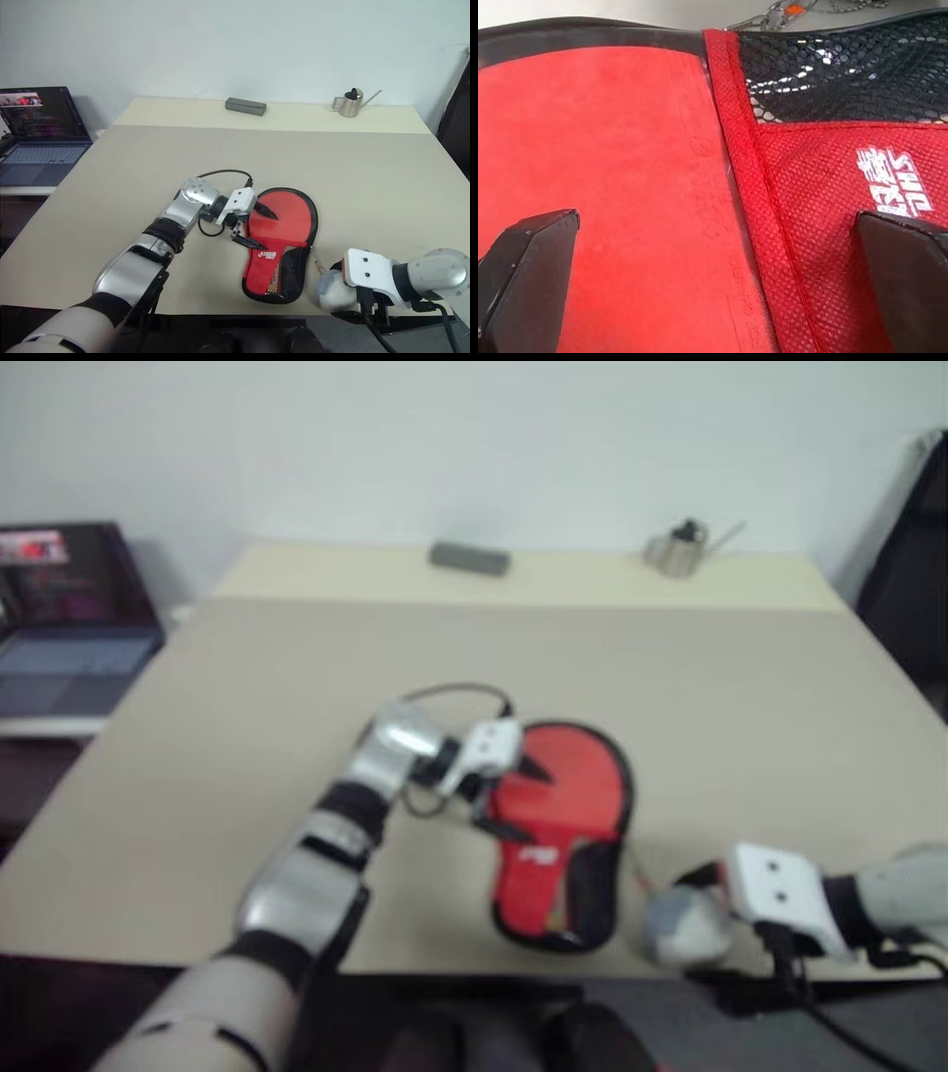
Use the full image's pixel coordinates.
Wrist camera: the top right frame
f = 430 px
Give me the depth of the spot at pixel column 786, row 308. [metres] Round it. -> 0.10 m.
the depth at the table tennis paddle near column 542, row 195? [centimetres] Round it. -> 12 cm.
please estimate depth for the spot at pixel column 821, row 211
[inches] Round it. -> 4 in.
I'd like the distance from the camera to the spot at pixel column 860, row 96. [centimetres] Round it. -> 13 cm.
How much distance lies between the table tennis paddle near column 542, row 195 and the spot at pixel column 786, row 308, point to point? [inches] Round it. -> 3 in.
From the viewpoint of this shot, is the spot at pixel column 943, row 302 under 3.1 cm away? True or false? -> False.
